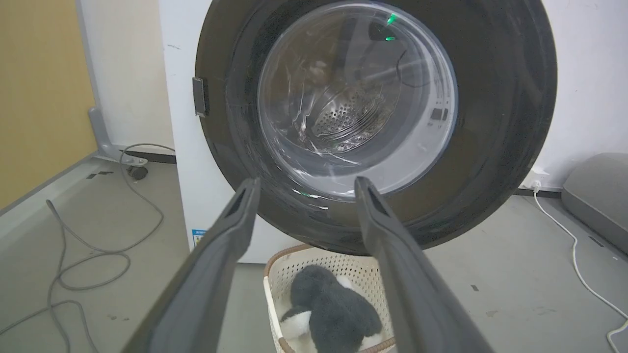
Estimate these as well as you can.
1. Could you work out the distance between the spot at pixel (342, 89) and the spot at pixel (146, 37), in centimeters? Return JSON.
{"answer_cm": 79.9}
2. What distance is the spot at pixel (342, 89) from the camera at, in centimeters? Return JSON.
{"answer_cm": 46.6}
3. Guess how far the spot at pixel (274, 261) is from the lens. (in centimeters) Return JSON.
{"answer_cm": 51.8}
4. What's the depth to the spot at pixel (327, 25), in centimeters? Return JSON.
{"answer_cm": 38.9}
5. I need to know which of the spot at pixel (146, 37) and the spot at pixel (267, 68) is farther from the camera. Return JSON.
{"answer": "spot at pixel (146, 37)"}
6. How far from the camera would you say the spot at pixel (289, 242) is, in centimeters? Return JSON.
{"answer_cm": 60.3}
